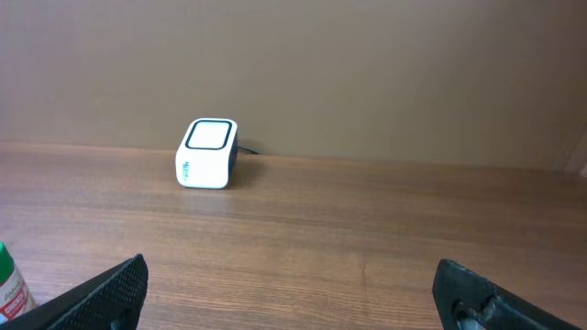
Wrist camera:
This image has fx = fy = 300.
**In three-dimensional space, how far apart are the spot at (67, 173) and the spot at (87, 270)? No need to be exact.**
0.29 meters

**In three-dimensional space, how far apart are the spot at (327, 309) and the spot at (403, 258)? No need to be exact.**
0.12 meters

**In three-dimensional space, how far apart are the spot at (188, 192) and the spot at (515, 67)? No need to be exact.**
0.61 meters

**Depth to the spot at (515, 67), please. No need to be exact.**
0.52 meters

**How much distance separates the camera from the spot at (87, 270)? No need to be exact.**
0.33 meters

**depth of the spot at (67, 173) relative to the spot at (531, 277), how much more
No need to be exact.**
0.20 meters

